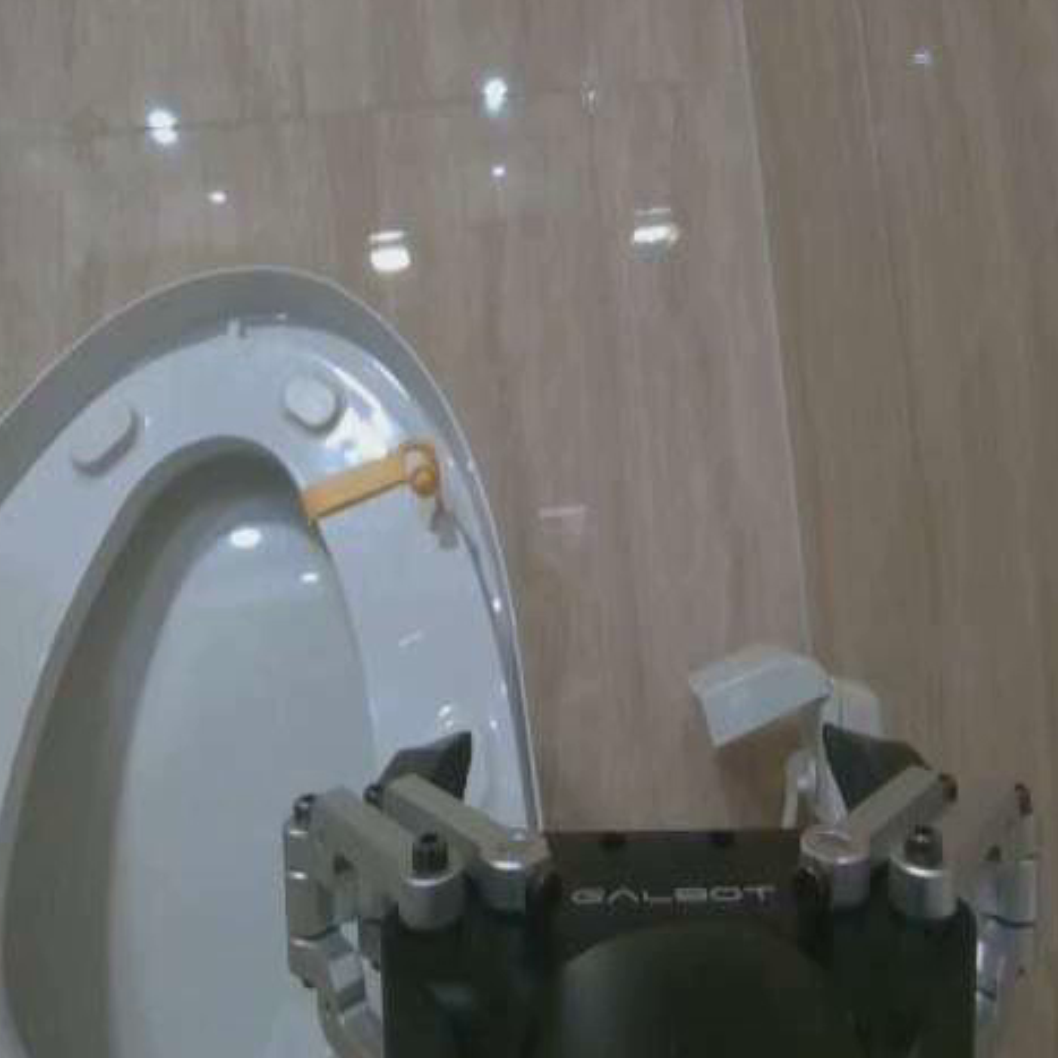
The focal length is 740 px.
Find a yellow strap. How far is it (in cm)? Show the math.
Position in the image: (413, 465)
Edge pixels: (302, 494), (438, 466)
Size in the image = √((438 − 302)² + (494 − 466)²) = 139 px
Actual size ≈ 8.7 cm
Depth = focal length × actual size ÷ size in the image = 740 × 8.7 ÷ 139 = 46.3 cm
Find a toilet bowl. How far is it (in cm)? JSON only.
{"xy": [205, 585], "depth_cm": 48.1}
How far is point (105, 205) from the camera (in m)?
0.732
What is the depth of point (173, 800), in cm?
45.7
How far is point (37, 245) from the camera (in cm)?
72.1
